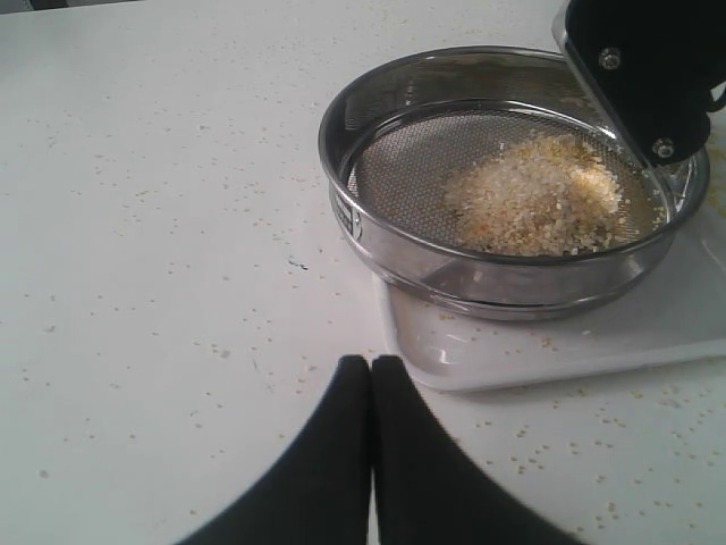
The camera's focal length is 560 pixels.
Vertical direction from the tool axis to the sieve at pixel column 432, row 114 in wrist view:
up
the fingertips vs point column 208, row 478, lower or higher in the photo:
higher
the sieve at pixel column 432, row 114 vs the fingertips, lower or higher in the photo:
higher
